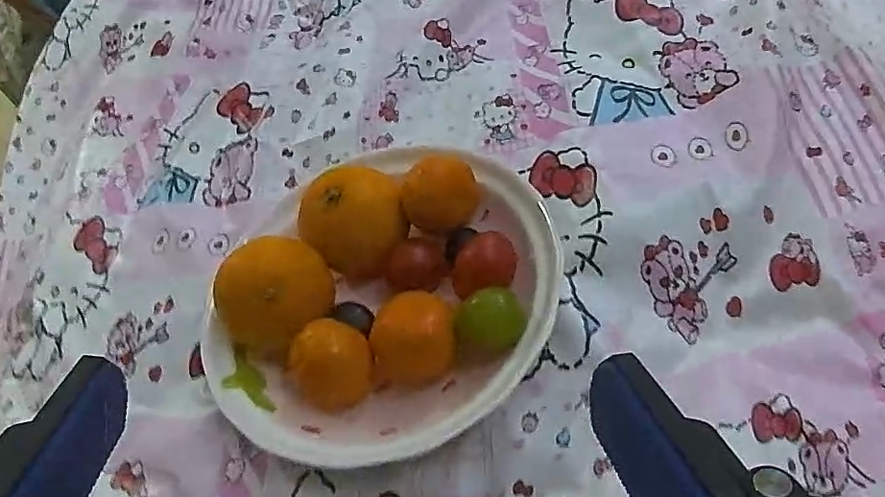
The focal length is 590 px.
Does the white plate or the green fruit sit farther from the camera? white plate
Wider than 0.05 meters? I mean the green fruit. no
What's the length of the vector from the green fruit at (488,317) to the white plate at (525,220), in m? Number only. 0.066
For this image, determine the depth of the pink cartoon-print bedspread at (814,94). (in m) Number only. 0.264
